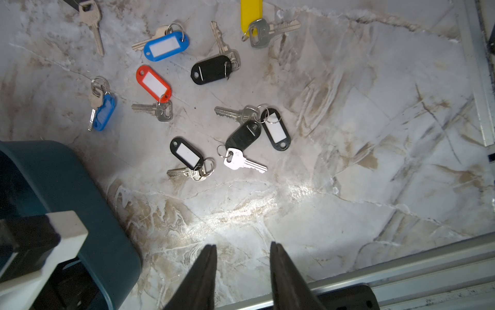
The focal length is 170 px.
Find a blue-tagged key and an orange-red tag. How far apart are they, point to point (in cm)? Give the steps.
Blue-tagged key: at (172, 43), depth ~ 18.7 cm
Orange-red tag: at (148, 79), depth ~ 20.3 cm
Gap across the image ~ 4.6 cm
Depth gap = 20.3 - 18.7 = 1.6 cm
Straight-line distance = sqrt(gap across the image**2 + depth gap**2) = sqrt(4.6**2 + 1.6**2) = 4.9 cm
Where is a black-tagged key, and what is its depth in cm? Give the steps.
Location: (184, 152)
Edge pixels: (171, 140), (201, 166)
Span in the image = sqrt((201 - 171)**2 + (166 - 140)**2) = 40 px
True span ~ 4.8 cm
Depth = focal length * true span / span in the image = 170 * 4.8 / 40 = 20.4 cm
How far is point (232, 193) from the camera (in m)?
0.22
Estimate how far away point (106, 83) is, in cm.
21.3
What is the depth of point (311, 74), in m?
0.18
